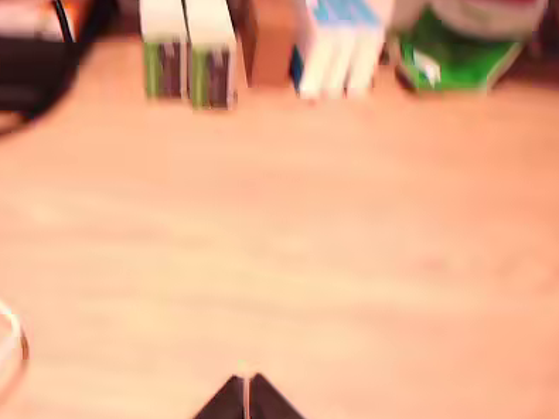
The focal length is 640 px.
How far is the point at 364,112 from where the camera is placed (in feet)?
1.606

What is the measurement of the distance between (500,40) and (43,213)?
1.261 feet

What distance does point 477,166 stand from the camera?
0.435 m

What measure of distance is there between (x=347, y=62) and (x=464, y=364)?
0.902 ft

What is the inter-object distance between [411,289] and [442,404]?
0.230ft

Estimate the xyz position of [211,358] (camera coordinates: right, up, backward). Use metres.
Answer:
(-0.030, -0.066, -0.279)

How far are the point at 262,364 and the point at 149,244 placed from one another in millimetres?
101

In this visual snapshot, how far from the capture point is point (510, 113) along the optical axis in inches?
19.89

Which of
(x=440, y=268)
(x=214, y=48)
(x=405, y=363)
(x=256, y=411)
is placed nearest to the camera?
(x=256, y=411)

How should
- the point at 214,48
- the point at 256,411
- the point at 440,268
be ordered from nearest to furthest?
1. the point at 256,411
2. the point at 440,268
3. the point at 214,48

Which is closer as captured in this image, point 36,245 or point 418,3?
point 36,245

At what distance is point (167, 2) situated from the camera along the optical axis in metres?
0.498

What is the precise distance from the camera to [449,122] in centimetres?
48.7

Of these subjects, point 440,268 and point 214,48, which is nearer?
point 440,268

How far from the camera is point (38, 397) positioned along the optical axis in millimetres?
255

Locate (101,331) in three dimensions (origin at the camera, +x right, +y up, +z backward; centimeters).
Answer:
(-8.2, -5.6, -28.7)

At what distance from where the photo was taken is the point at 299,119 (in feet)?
1.552

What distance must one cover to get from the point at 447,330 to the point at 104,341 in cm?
16.1

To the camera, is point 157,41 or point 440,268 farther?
point 157,41

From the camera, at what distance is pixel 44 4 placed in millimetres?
511

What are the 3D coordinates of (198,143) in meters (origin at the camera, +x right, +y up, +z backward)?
(-0.054, 0.044, -0.432)

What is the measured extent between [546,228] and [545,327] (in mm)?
86

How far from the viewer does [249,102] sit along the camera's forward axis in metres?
0.489
